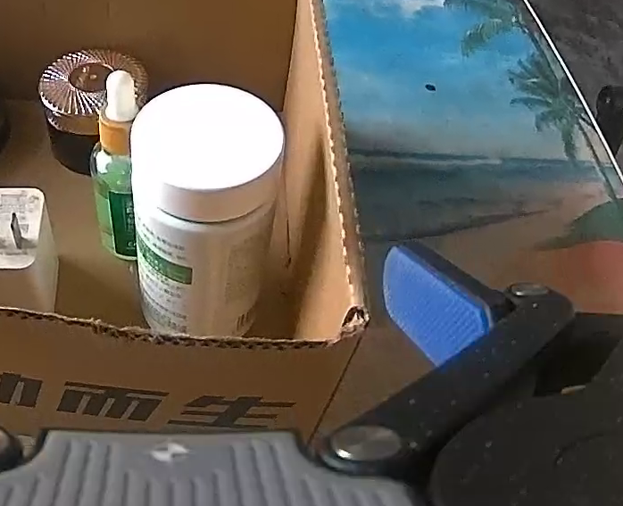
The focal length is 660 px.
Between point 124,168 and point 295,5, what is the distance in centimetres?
13.3

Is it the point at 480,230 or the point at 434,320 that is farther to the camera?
the point at 480,230

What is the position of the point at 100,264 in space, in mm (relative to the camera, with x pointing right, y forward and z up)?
(-99, 307, -7)

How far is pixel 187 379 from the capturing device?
0.20 metres

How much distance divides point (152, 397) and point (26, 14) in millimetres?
234

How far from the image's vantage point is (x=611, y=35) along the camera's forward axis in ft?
4.57

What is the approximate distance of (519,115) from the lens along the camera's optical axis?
1.382 ft

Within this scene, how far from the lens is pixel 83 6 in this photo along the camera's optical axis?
1.060 ft

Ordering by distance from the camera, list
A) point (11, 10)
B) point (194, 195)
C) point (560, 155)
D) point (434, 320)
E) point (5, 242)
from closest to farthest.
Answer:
point (434, 320) < point (194, 195) < point (5, 242) < point (11, 10) < point (560, 155)

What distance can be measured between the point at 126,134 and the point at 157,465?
215mm

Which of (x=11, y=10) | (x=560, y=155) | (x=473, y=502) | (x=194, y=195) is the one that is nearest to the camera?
(x=473, y=502)

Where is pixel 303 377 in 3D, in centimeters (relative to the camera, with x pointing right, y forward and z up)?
(-0.1, 20.0, -3.8)

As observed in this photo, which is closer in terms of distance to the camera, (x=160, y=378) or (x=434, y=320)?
(x=434, y=320)

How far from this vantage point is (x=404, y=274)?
4.77 inches

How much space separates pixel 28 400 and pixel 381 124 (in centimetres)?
26.4

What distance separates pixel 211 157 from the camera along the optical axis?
0.695 feet

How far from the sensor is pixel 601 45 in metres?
1.35

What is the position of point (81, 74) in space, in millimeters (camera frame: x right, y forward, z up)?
(-118, 320, 90)

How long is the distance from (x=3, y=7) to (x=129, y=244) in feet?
0.51

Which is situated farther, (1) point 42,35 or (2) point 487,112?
(2) point 487,112

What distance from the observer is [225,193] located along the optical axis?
0.681 ft

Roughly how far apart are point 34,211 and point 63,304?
0.168ft

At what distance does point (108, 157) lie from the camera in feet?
0.88
